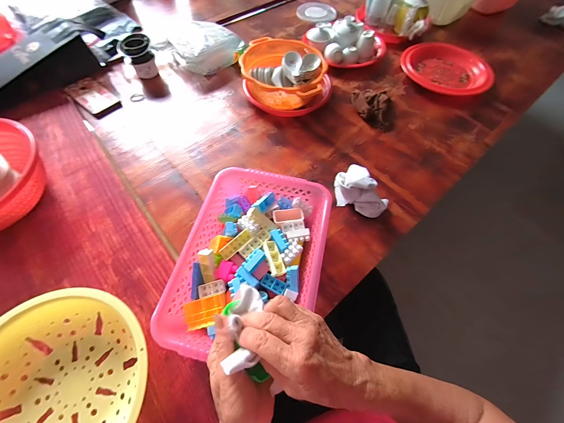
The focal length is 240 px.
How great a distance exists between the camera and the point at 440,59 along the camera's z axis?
0.740 metres

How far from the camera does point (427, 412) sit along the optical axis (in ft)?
0.831

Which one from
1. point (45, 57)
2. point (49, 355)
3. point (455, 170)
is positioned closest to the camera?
point (49, 355)

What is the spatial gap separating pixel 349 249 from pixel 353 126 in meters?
0.338

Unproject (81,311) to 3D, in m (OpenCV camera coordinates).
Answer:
(-0.319, 0.159, 0.385)

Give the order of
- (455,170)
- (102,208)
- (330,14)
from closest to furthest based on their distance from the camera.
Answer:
(102,208) → (455,170) → (330,14)

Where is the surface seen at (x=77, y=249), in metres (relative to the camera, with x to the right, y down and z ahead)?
(-0.387, 0.072, 0.456)

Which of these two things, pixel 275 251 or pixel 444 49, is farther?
pixel 444 49

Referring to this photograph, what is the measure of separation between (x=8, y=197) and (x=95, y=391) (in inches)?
13.63

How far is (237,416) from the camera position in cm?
22.5

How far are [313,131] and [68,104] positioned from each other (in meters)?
0.645

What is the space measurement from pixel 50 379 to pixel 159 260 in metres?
0.219

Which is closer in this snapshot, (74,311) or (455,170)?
(74,311)

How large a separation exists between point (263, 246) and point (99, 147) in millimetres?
477

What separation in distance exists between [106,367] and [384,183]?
1.987 feet

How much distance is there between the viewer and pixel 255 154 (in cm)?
57.2

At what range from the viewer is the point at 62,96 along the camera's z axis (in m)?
0.644

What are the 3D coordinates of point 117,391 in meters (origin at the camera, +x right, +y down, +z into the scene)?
(-0.244, 0.267, 0.360)

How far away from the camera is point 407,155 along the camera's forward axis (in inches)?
22.89

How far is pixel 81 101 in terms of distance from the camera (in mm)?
638

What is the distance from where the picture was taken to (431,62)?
0.741 m

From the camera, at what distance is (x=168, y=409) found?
1.177 ft

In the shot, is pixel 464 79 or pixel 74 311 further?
pixel 464 79
